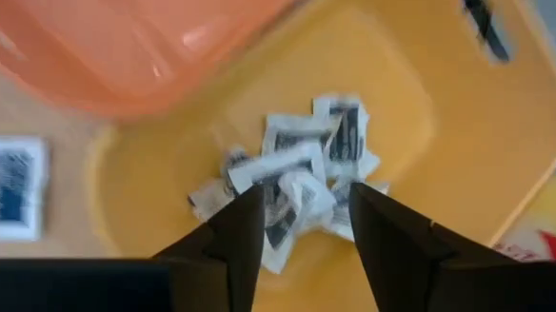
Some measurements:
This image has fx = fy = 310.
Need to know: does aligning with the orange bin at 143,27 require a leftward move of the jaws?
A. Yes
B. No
A

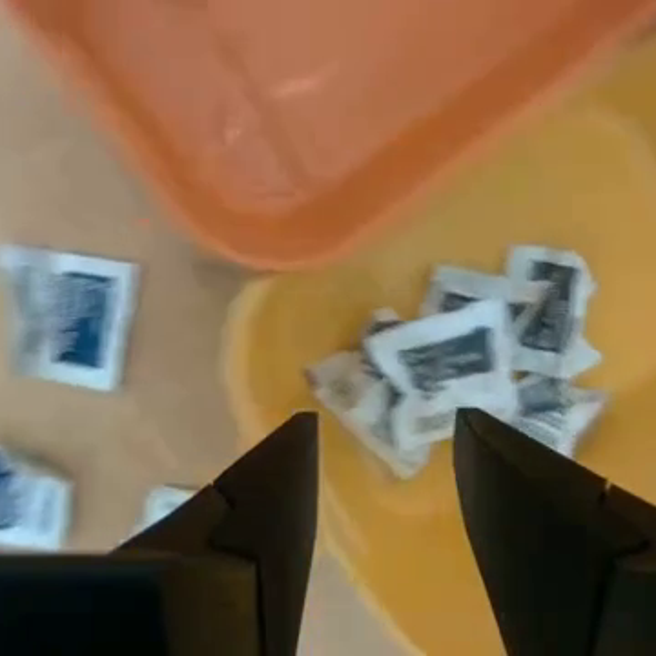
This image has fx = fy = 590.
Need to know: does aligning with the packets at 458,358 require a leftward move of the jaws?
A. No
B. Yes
A

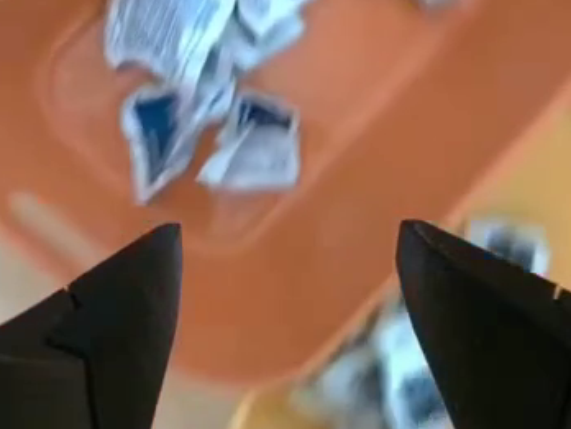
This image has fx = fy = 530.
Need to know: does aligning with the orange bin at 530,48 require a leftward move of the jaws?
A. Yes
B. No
B

